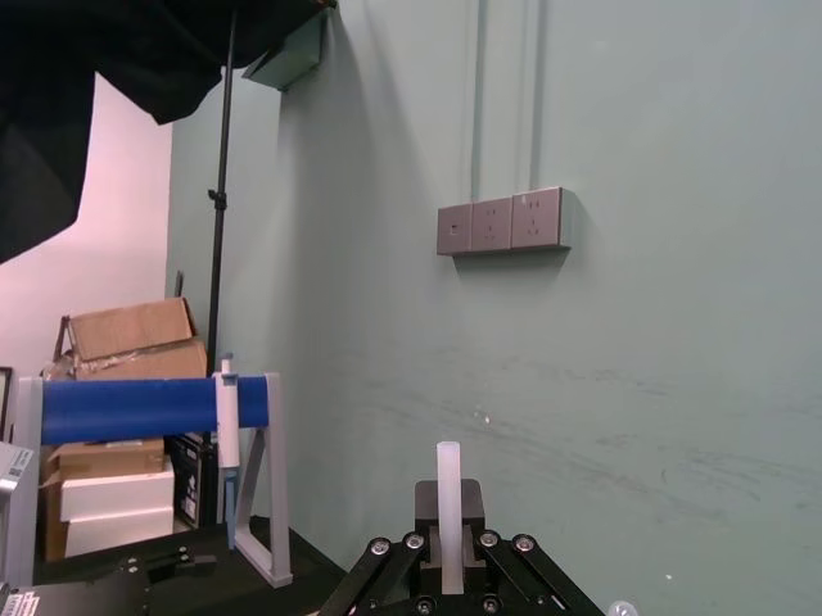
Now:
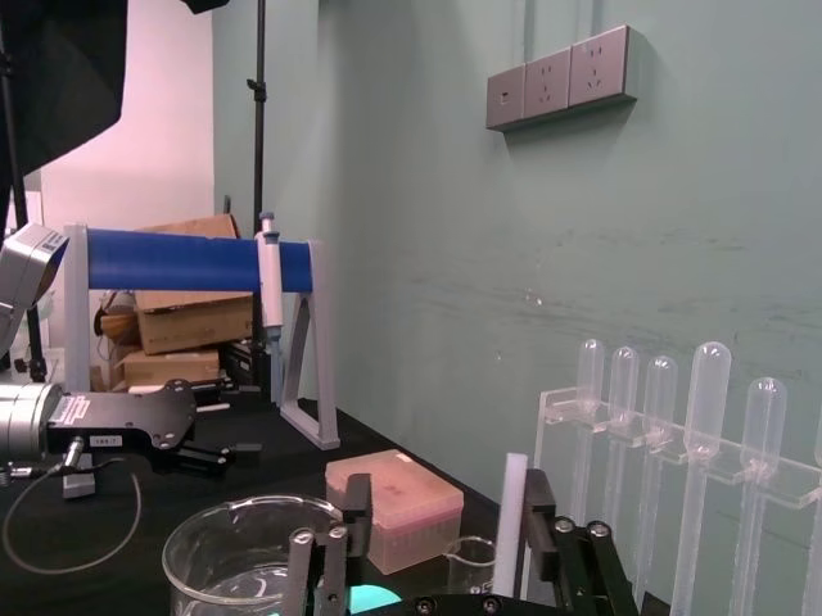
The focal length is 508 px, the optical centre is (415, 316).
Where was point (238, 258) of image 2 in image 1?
[195, 398]
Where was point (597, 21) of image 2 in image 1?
[535, 175]
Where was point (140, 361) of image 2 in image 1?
[77, 452]
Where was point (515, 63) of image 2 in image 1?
[463, 200]
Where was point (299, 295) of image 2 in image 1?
[255, 428]
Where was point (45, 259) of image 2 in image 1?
[11, 487]
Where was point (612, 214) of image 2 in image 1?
[551, 347]
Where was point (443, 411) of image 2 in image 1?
[395, 518]
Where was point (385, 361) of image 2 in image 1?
[338, 461]
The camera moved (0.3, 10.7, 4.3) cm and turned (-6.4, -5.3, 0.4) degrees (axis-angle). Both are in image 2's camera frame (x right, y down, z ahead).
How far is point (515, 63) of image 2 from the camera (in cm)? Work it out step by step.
Same point in image 1: (463, 200)
Lens distortion: small
Corrected for the turn = (463, 200) rotated by (6.4, 5.3, -0.4) degrees = (512, 136)
Disparity in y = 136 - 63 = 73 px
Pixels from centre = 136 - 316 = -180 px
Depth = (focal length × move down - pixels from centre × move ahead) / disparity = (508 × 10.7 - (-180) × 4.3) / 73 = (5435.6 - (-774)) / 73 = 6209.6 / 73 = 85.1 cm
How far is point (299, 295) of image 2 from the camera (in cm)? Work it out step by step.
Same point in image 1: (255, 428)
Lens distortion: small
Corrected for the turn = (255, 428) rotated by (6.4, 5.3, -0.4) degrees = (308, 369)
Disparity in y = 369 - 295 = 74 px
Pixels from centre = 369 - 316 = 53 px
Depth = (focal length × move down - pixels from centre × move ahead) / disparity = (508 × 10.7 - 53 × 4.3) / 74 = (5435.6 - 227.9) / 74 = 5207.7 / 74 = 70.4 cm
